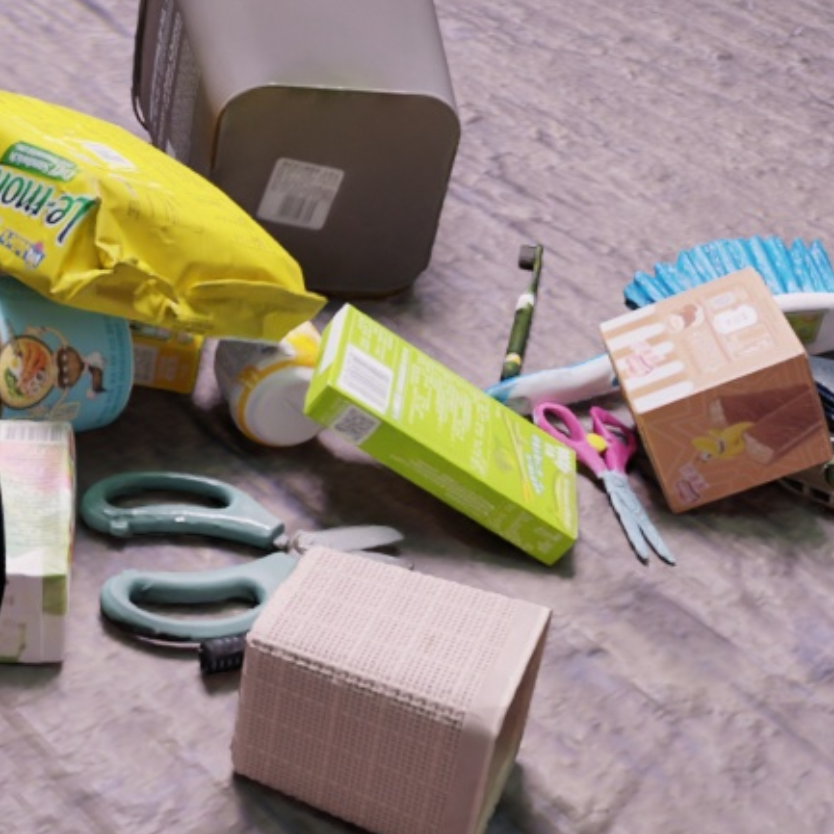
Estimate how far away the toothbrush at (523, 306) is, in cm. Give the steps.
Edges: (532, 243), (512, 379)
Actual span across the view ≈ 8.8 cm
Span in the image = √((532 − 512)² + (379 − 243)²) = 137 px
Focal length ≈ 1770 px
Depth = focal length × actual span / span in the image = 1770 × 8.8 / 137 = 113.7 cm
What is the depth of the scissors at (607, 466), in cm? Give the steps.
Edges: (549, 401), (672, 564)
Actual span across the view ≈ 11.3 cm
Span in the image = √((672 − 549)² + (564 − 401)²) = 204 px
Depth = focal length × actual span / span in the image = 1770 × 11.3 / 204 = 98.0 cm
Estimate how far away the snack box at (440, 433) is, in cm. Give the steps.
Edges: (319, 357), (577, 525)
Actual span across the view ≈ 16.2 cm
Span in the image = √((577 − 319)² + (525 − 357)²) = 308 px
Depth = focal length × actual span / span in the image = 1770 × 16.2 / 308 = 93.1 cm
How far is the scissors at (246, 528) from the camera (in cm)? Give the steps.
Edges: (86, 528), (397, 531)
Actual span across the view ≈ 15.1 cm
Span in the image = √((397 − 86)² + (531 − 528)²) = 311 px
Depth = focal length × actual span / span in the image = 1770 × 15.1 / 311 = 85.9 cm
